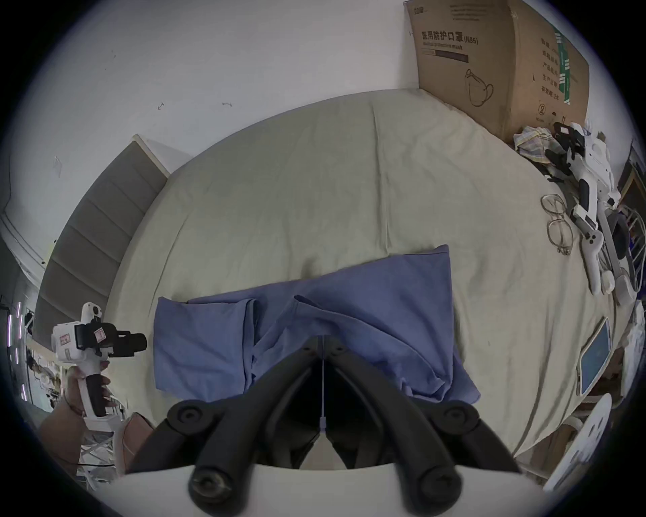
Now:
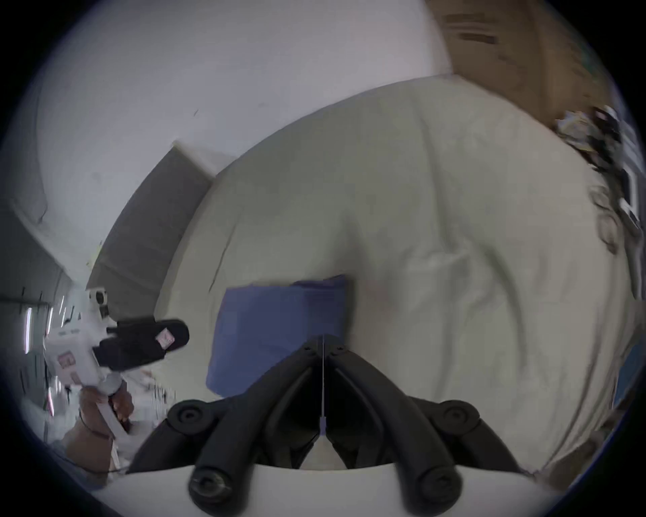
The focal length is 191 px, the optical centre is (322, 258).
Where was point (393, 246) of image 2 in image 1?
[328, 247]
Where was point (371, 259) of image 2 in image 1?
[307, 259]
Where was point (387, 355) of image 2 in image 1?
hidden
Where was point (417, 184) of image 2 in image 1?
[358, 188]
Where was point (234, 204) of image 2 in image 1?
[185, 204]
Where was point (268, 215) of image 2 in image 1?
[214, 216]
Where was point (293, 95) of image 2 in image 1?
[256, 98]
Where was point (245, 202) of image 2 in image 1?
[195, 202]
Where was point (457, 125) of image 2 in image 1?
[407, 135]
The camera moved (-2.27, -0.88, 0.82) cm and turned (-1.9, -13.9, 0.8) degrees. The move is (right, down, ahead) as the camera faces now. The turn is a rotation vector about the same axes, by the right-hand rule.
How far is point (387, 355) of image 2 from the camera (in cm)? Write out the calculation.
Match in image 1: hidden, so can't triangulate
Depth by eye ≈ 18.2 cm
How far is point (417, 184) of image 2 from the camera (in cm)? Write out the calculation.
Match in image 1: (358, 188)
Lens distortion: too large to triangulate
Depth by eye ≈ 26.8 cm
